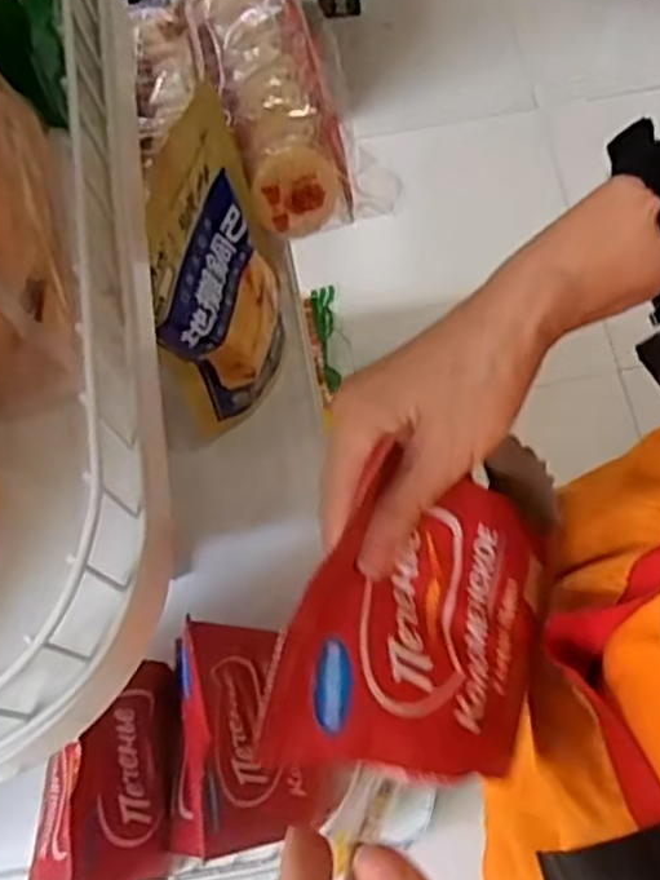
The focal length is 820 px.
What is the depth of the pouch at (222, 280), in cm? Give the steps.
Edges: (200, 85), (229, 430)
Physical size ≈ 26.4 cm
Size in the image = √((229 - 200)² + (430 - 85)²) = 346 px
Depth = focal length · physical size / size in the image = 820 · 26.4 / 346 = 62.6 cm
